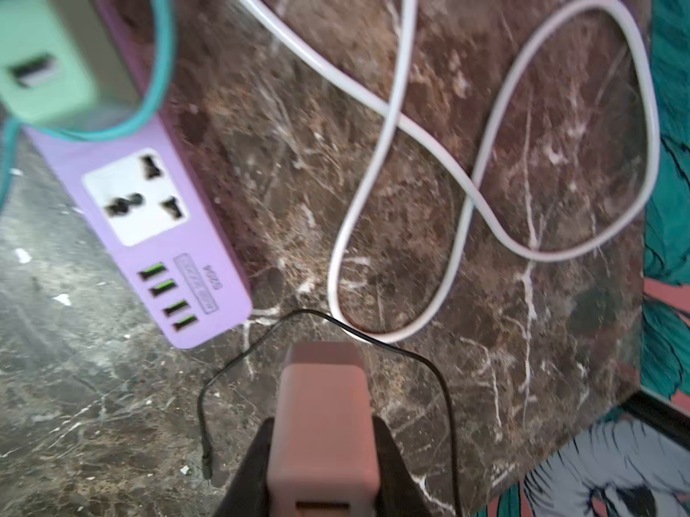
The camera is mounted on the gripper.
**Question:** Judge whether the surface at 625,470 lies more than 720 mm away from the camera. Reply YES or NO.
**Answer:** NO

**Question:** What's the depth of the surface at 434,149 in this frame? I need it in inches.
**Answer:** 8.0 in

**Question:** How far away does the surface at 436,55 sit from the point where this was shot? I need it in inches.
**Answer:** 7.7 in

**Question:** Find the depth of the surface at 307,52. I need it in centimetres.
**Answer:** 15.9 cm

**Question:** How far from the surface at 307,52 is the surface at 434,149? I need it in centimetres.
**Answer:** 9.8 cm

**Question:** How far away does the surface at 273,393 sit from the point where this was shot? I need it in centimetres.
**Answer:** 22.2 cm

